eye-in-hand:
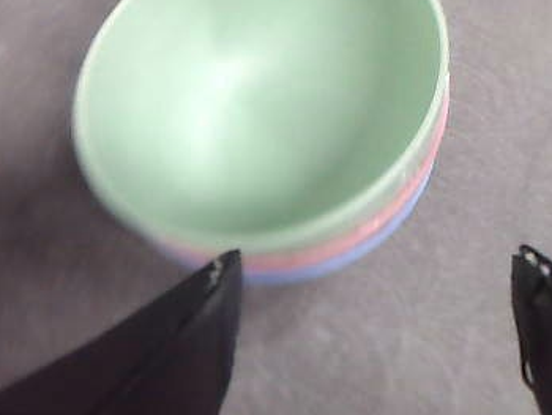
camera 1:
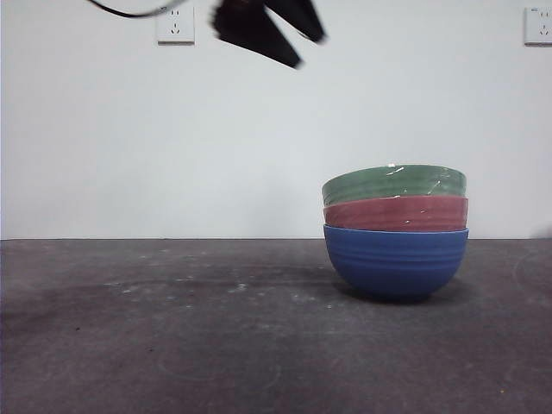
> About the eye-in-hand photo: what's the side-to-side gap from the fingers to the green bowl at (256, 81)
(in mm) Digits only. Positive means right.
-62
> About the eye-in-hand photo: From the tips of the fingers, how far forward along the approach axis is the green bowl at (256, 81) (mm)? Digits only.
230
